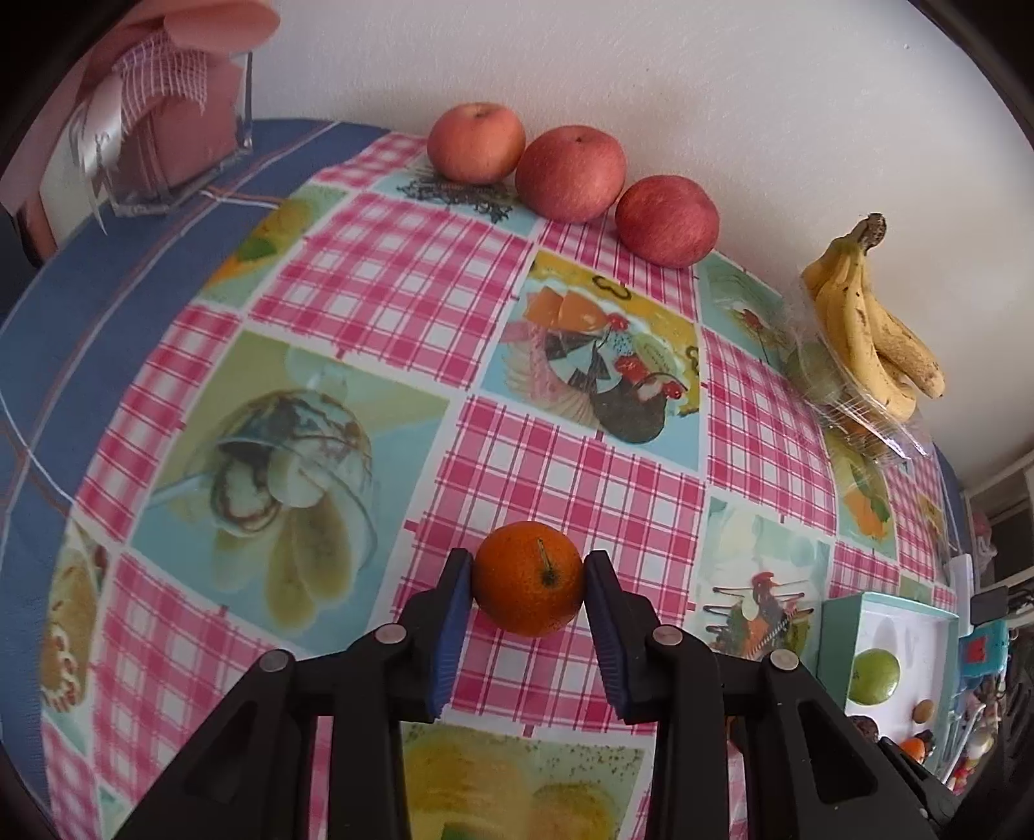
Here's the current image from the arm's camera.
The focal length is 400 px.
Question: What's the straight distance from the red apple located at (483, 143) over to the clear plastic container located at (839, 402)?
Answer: ~0.304 metres

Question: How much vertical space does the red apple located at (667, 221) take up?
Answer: ~0.051 metres

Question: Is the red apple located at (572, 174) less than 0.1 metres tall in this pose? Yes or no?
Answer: yes

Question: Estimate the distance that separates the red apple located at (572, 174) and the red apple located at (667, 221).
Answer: ~0.070 metres

